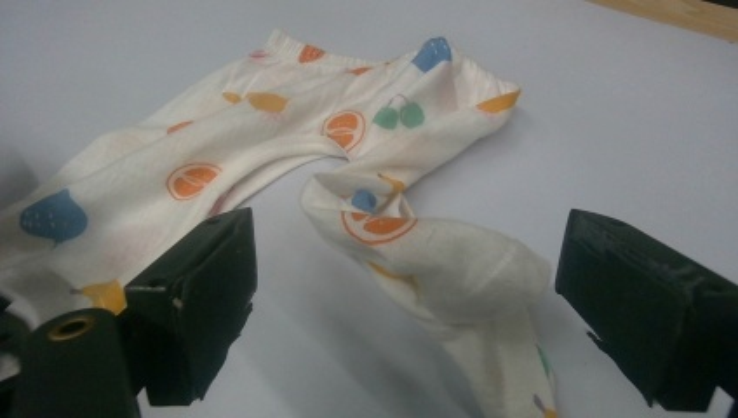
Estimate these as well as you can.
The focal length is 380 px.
### camera to the twisted trouser leg at column 436, row 262 distance pls
Tell me briefly.
Somewhere near 0.136 metres.

### camera to the spot at column 394, row 129 distance pls
Tell me briefly.
Somewhere near 0.215 metres.

### camera to the spot at column 526, row 229 distance pls
Tell me briefly.
Somewhere near 0.190 metres.

